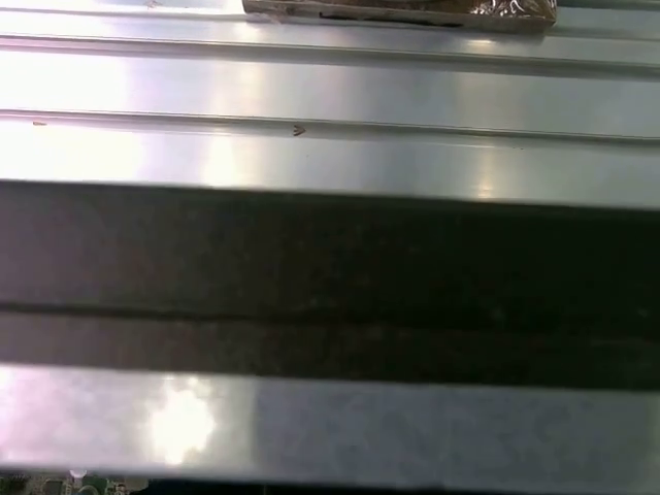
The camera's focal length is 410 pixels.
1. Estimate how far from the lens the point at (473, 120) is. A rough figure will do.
210 mm.
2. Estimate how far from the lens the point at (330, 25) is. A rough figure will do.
212 mm.
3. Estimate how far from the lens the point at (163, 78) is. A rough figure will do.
212 mm.
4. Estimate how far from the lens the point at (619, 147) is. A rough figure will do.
210 mm.
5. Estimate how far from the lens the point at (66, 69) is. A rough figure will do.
212 mm.
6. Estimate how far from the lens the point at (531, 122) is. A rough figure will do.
210 mm.
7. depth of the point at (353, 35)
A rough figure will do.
211 mm.
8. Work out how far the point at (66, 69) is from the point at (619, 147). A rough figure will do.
291 mm.
